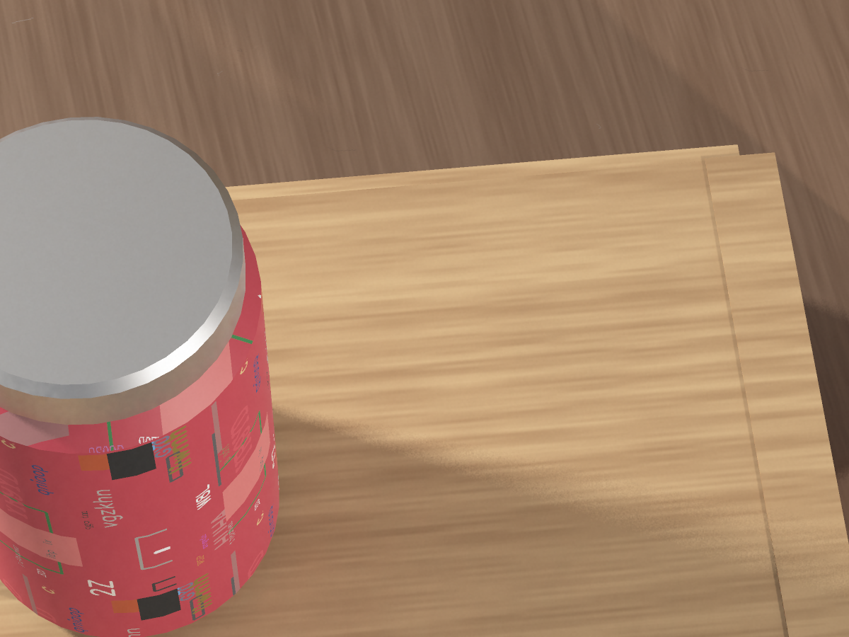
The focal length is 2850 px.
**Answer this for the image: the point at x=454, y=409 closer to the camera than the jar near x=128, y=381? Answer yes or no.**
No.

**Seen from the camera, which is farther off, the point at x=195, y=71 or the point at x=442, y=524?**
The point at x=195, y=71.

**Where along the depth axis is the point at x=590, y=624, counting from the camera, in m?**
0.650 m.

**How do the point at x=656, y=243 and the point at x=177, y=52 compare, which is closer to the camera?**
The point at x=656, y=243.

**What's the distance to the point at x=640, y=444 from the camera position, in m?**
0.672 m.

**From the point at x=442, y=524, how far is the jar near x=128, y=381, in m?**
0.136 m.

